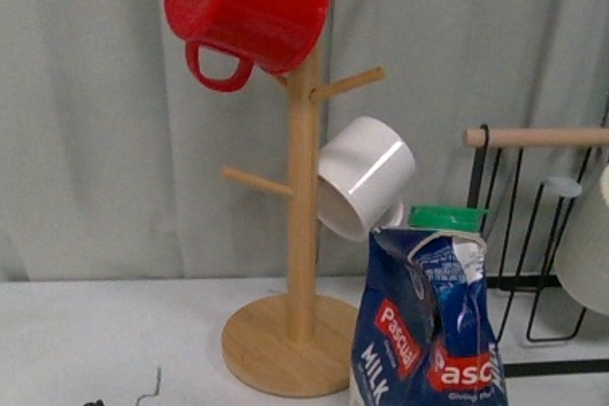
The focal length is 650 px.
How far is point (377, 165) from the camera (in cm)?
45.8
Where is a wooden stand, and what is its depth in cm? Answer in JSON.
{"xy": [287, 343], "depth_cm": 50.8}
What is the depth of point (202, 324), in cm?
54.9
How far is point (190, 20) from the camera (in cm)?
34.3
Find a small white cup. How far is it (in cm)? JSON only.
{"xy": [364, 166], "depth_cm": 45.4}
